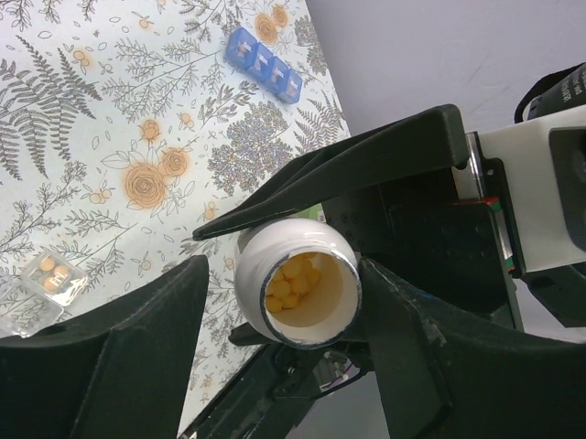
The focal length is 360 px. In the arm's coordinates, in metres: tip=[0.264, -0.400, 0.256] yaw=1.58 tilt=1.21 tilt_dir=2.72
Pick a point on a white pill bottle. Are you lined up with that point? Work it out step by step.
White pill bottle: pixel (312, 325)
Spot straight below the gripper: (282, 266)
Gap right in the image ≈ -0.010 m (measured parallel to the ground, though from here the point appears right of the landing spot)
Gap up in the image ≈ -0.021 m
Image right, in the arm's axes = (cos(yaw), sin(yaw)) = (cos(1.58), sin(1.58)) = (-0.009, 1.000)
Image up, in the arm's axes = (-sin(yaw), cos(yaw)) = (-1.000, -0.009)
Move = gap right × image right + gap up × image up = -0.010 × (-0.009, 1.000) + (-0.021) × (-1.000, -0.009) = (0.021, -0.010) m
New position = tip + move = (0.264, -0.400) + (0.021, -0.010) = (0.285, -0.410) m
Distance to move = √(0.021² + (-0.010)²) = 0.023 m
Lined up (within 0.02 m)? 0.023 ≥ 0.02, so no
